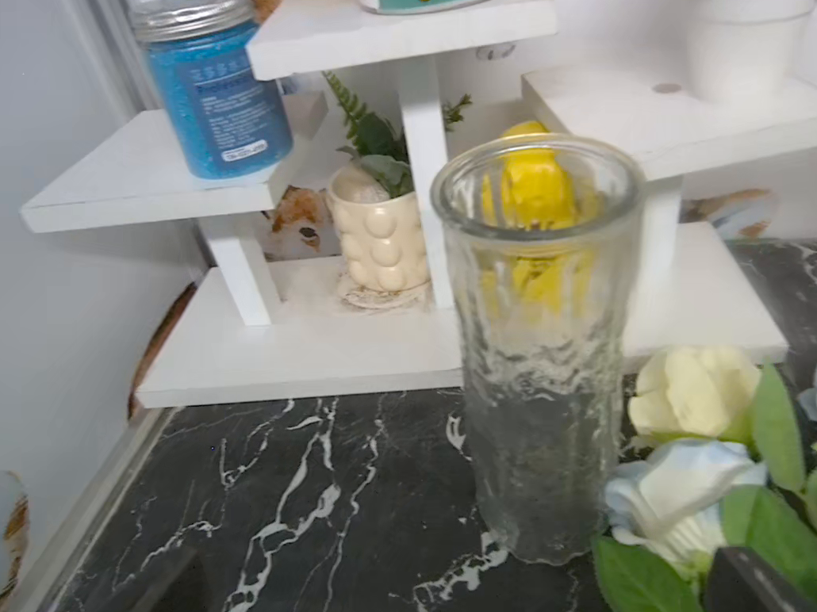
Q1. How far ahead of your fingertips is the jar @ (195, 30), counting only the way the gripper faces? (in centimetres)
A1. 22.8 centimetres.

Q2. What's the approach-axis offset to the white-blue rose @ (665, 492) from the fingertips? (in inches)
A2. 4.6 inches.

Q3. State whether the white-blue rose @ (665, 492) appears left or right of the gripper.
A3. Right.

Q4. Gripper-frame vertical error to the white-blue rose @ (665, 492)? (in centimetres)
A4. Down 10.9 centimetres.

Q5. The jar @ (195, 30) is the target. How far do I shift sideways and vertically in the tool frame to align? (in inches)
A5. Left 5.3 inches; up 2.8 inches.

